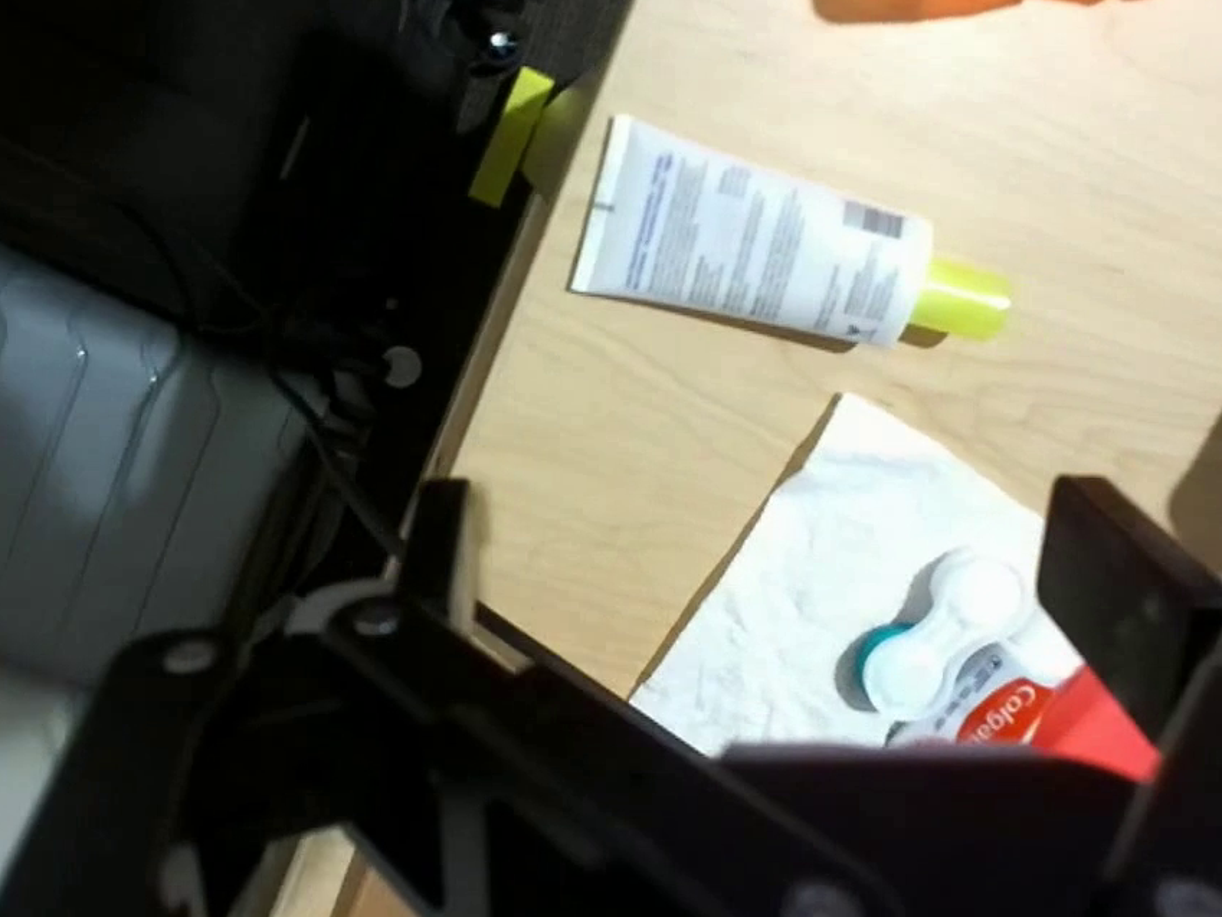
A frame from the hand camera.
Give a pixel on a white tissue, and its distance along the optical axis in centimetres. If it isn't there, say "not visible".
column 747, row 615, 35.3 cm
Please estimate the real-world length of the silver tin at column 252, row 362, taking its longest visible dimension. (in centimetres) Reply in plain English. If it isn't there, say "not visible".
not visible
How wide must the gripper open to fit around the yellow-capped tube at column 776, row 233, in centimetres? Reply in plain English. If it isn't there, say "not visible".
4.4 cm or so.
